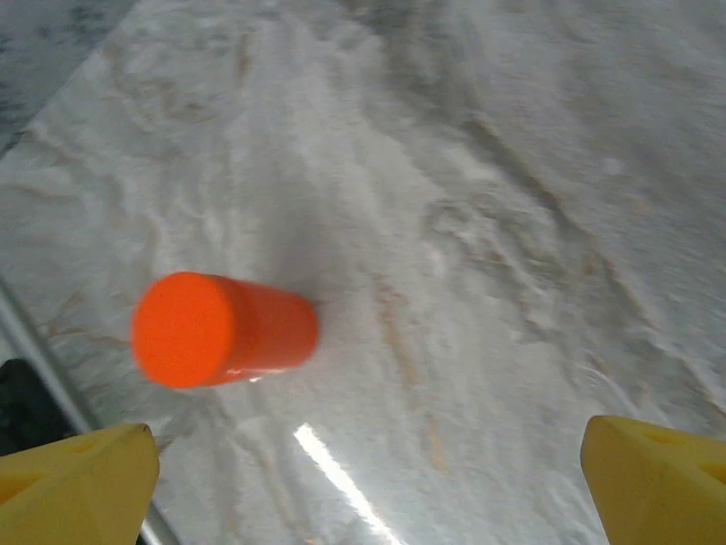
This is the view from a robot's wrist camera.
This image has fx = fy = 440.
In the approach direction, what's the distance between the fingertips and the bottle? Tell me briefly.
3.5 inches along the approach axis.

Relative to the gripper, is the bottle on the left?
yep

